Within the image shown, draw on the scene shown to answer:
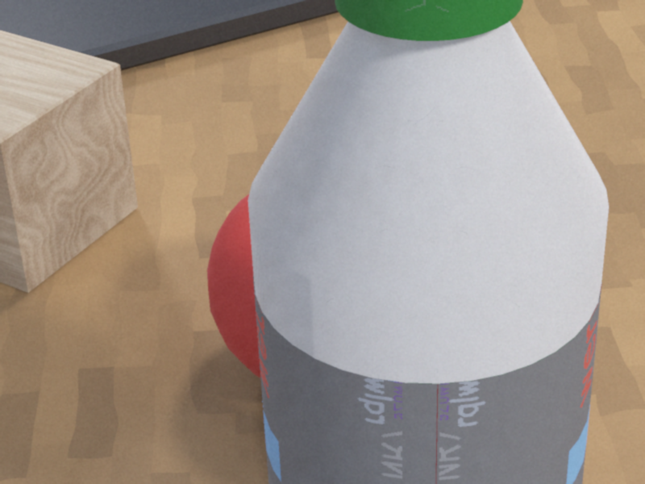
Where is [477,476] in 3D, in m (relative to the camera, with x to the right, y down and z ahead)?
(0.027, 0.040, 0.246)

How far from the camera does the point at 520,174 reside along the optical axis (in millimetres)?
225

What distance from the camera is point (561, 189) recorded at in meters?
0.23

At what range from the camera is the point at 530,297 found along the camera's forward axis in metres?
0.23

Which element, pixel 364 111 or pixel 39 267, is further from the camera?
pixel 39 267

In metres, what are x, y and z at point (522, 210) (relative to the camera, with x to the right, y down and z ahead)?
(0.032, -0.005, 0.225)

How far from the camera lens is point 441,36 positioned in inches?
8.48

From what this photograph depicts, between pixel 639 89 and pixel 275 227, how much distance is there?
1.007 ft

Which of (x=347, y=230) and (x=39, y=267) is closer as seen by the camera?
(x=347, y=230)

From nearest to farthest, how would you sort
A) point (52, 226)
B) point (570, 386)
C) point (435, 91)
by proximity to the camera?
point (435, 91) → point (570, 386) → point (52, 226)

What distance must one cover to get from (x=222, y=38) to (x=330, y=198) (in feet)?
1.09

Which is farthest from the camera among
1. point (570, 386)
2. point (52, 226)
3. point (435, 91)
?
point (52, 226)

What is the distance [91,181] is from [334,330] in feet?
0.71

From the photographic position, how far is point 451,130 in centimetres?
22.1

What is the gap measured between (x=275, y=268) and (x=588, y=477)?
0.15 m

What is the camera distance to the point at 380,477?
0.25 metres

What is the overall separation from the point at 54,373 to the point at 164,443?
4.4 centimetres

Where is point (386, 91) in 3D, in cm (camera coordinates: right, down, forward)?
(1.0, -2.3, 22.2)

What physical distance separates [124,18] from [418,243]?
0.35m

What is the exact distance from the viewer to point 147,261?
1.428ft

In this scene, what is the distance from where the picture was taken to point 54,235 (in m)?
0.43

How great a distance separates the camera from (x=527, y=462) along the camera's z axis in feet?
0.82

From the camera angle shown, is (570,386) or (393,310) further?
(570,386)
